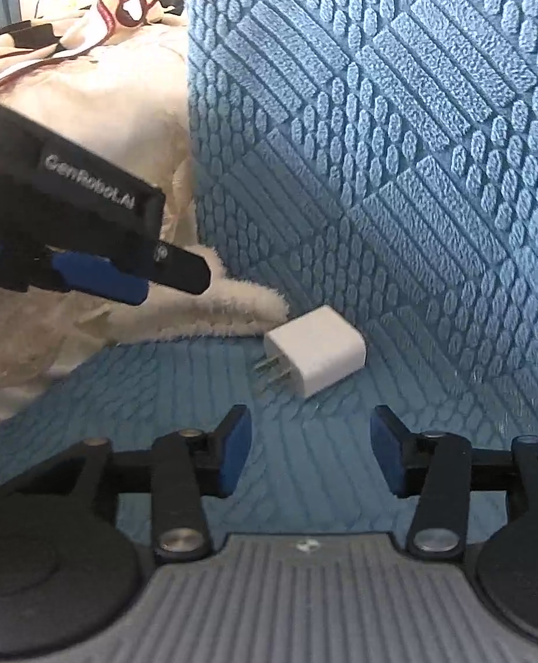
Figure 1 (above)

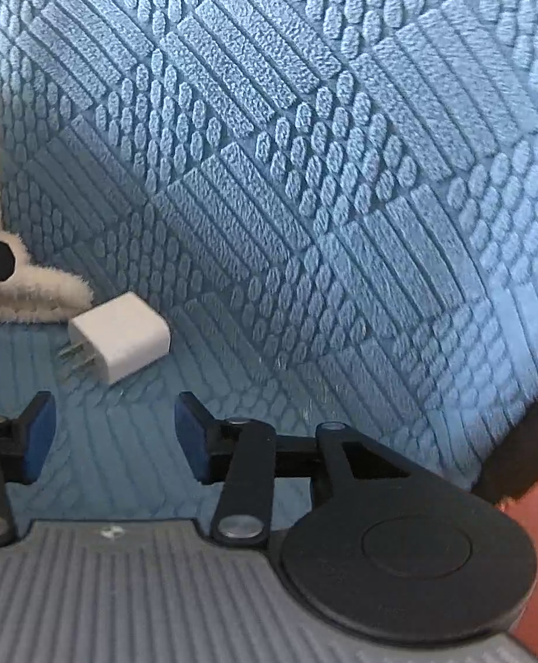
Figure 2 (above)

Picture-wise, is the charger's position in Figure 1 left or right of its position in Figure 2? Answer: right
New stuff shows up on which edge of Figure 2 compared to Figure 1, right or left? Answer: right
